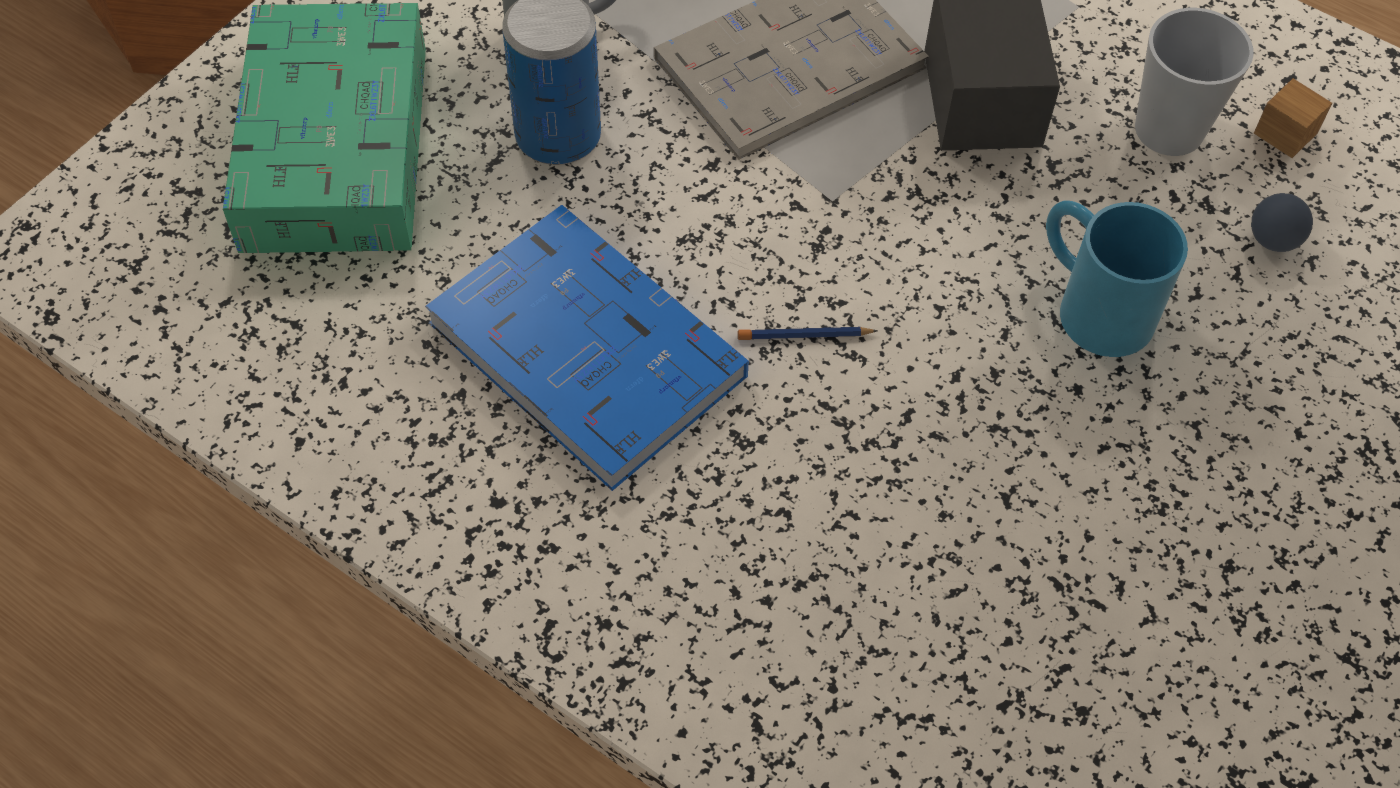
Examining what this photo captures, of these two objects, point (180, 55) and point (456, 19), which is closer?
point (456, 19)

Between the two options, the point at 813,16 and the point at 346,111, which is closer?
the point at 346,111

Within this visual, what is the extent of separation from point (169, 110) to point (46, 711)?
962 mm

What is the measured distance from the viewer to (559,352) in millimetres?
1175

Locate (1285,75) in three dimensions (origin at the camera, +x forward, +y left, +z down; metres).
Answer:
(1.351, -0.463, -0.252)

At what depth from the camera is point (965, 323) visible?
1.219 m

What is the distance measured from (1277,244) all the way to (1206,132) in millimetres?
111

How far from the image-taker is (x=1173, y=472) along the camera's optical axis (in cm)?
115.7

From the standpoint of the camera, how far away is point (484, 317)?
3.902 ft

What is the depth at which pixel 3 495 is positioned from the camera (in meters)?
2.137

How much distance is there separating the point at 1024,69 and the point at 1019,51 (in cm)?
1.8

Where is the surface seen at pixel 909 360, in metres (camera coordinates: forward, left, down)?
(1.202, -0.147, -0.024)

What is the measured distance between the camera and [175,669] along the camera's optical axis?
2.018 m

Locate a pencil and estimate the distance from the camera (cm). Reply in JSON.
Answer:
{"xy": [803, 333], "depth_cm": 120.5}

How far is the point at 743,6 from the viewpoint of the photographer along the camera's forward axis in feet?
4.467

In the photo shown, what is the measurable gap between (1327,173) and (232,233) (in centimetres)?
81.6

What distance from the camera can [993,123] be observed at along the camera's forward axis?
1279 millimetres

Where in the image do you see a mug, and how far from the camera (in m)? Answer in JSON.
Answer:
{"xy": [1108, 297], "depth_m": 1.153}

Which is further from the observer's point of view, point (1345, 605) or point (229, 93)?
point (229, 93)
